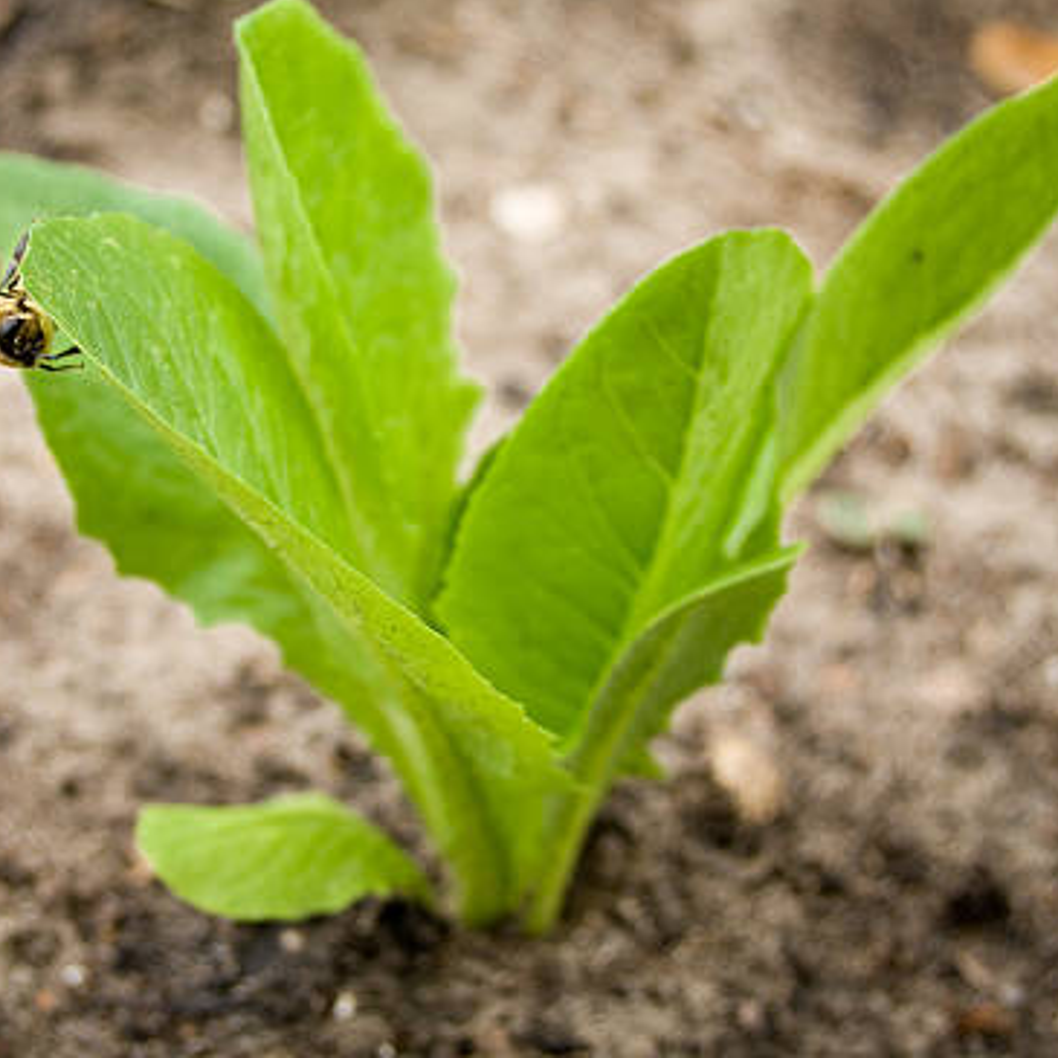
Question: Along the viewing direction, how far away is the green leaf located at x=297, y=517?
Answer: 0.274 meters

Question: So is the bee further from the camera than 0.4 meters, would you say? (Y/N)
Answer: N

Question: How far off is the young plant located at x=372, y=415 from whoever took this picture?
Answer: 0.303 meters

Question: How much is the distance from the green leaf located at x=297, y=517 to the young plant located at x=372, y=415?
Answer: 0.033 meters

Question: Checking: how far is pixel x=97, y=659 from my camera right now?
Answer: 0.386 meters

